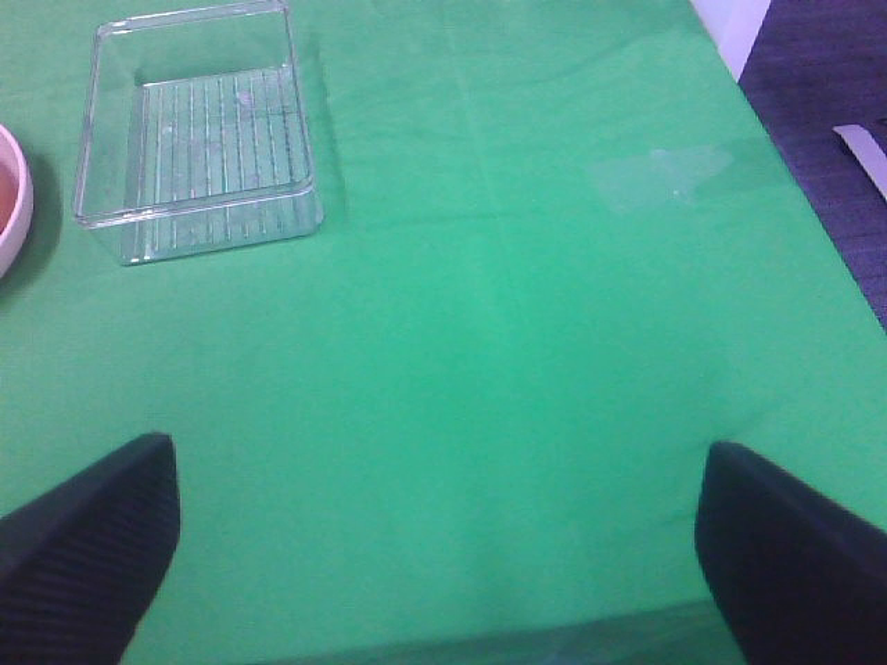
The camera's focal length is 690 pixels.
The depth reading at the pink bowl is 43.8 centimeters.
